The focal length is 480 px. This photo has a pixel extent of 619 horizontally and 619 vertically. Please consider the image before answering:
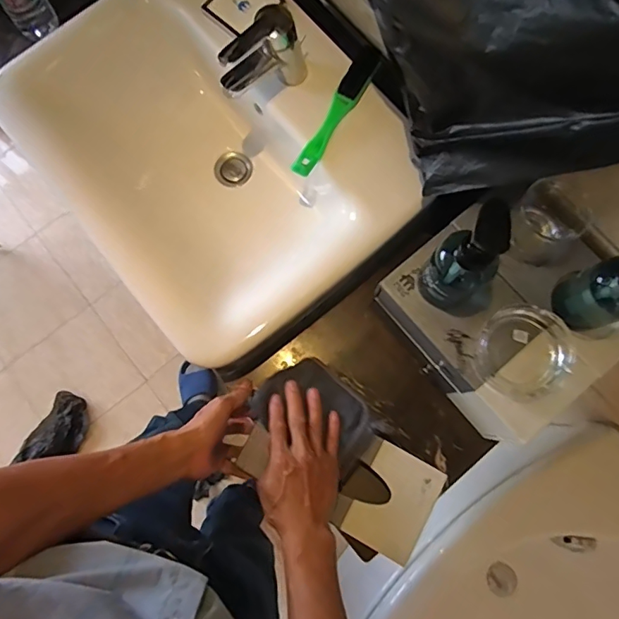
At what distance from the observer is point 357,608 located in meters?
0.843

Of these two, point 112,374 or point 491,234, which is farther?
point 112,374

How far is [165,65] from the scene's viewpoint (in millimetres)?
758

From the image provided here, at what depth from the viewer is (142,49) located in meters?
0.742

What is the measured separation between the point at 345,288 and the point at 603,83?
0.405 m

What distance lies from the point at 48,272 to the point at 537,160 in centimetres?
138.1

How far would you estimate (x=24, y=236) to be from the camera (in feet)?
5.161

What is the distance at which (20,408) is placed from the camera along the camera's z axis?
4.506 feet

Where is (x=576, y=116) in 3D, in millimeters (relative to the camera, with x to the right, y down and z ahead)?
(244, -176, 443)

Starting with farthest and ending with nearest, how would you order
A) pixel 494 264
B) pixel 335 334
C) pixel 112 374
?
pixel 112 374 → pixel 335 334 → pixel 494 264

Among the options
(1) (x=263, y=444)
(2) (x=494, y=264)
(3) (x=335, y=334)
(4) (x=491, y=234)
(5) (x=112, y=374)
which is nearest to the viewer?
(4) (x=491, y=234)

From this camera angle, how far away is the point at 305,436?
0.582 metres

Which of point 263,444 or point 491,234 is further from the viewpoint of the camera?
point 263,444

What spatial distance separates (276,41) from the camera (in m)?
0.587

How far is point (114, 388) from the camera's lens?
1.393 metres

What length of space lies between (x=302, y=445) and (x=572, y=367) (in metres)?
0.320

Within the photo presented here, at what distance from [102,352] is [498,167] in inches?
48.78

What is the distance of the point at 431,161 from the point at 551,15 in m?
0.220

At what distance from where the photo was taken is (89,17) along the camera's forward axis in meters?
0.699

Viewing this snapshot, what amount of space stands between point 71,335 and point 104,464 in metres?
1.134

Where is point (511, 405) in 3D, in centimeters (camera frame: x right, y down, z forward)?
(23.4, 11.2, 56.3)

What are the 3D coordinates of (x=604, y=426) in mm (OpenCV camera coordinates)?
(541, 215, 889)

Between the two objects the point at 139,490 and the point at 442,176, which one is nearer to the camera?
the point at 139,490
